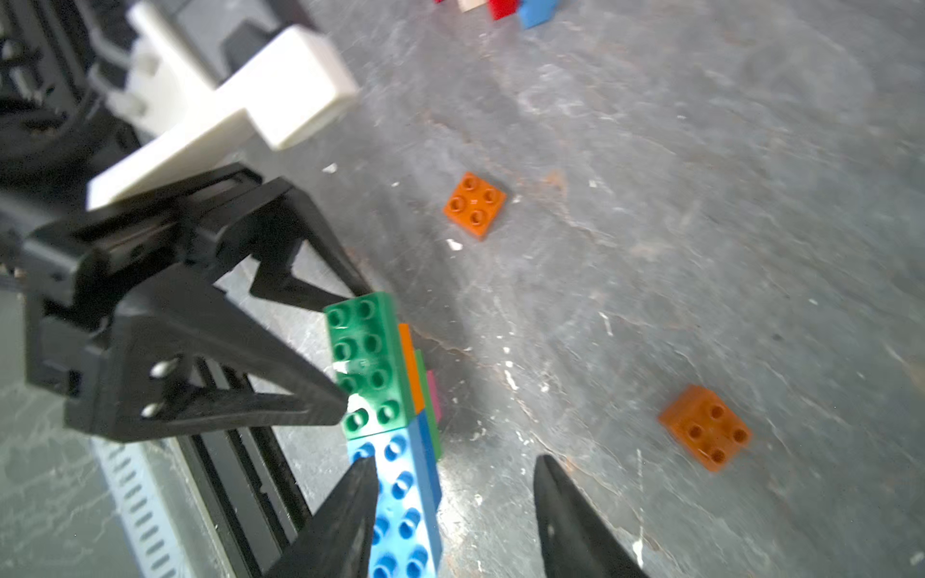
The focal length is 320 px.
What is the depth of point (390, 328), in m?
0.17
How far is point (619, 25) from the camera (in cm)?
23.4
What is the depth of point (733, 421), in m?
0.18
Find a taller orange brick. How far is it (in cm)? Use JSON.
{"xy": [706, 427], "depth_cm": 18.6}
